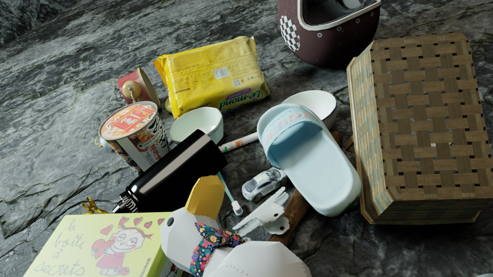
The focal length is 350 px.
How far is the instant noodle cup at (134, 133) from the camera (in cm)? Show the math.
Opposite edges: (118, 109), (159, 159)
True size across the line of sight ≈ 13.3 cm
Size in pixels = √((159 - 118)² + (159 - 109)²) = 65 px
Depth = focal length × true size / size in pixels = 350 × 13.3 / 65 = 71.6 cm
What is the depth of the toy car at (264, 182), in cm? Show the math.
Opposite edges: (243, 196), (284, 171)
True size across the line of sight ≈ 8.1 cm
Size in pixels = √((284 - 243)² + (196 - 171)²) = 48 px
Depth = focal length × true size / size in pixels = 350 × 8.1 / 48 = 59.1 cm
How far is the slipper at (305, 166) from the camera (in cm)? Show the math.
Opposite edges: (266, 111), (353, 202)
True size across the line of sight ≈ 19.2 cm
Size in pixels = √((353 - 266)² + (202 - 111)²) = 126 px
Depth = focal length × true size / size in pixels = 350 × 19.2 / 126 = 53.3 cm
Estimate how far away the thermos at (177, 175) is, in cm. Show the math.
Opposite edges: (113, 212), (209, 136)
True size across the line of sight ≈ 21.5 cm
Size in pixels = √((209 - 113)² + (212 - 136)²) = 122 px
Depth = focal length × true size / size in pixels = 350 × 21.5 / 122 = 61.7 cm
